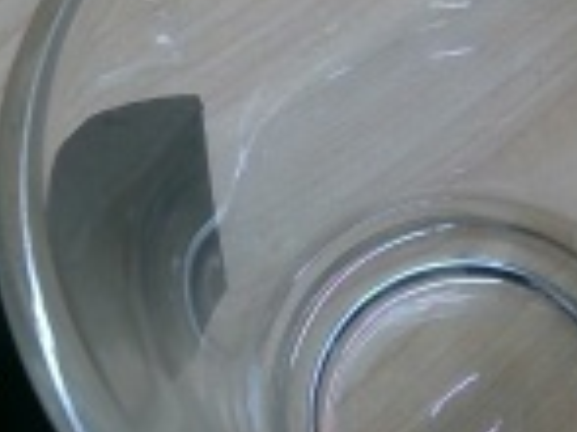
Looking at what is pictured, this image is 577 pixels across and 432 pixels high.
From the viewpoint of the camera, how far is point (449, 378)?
4.67 inches

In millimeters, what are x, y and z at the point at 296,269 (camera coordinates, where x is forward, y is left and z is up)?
(131, -2, -8)

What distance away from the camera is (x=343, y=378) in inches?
4.70

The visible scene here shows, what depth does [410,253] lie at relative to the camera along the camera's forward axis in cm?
13.3

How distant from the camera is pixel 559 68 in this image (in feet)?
0.50

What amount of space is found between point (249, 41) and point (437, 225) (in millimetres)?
53

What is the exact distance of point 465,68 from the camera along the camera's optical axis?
0.16 metres

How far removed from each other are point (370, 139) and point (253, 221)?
0.03 metres

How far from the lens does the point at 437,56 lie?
157 mm

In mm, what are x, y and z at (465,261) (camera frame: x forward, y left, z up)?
(131, -28, -7)

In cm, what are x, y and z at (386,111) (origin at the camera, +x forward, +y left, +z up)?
(15.1, -1.8, 1.9)

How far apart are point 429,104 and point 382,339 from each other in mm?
49

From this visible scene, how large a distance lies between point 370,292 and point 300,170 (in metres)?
0.03

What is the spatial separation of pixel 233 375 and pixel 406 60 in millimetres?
70

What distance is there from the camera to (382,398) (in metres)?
0.12

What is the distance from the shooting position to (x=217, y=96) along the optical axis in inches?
6.04

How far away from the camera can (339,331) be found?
4.91 inches
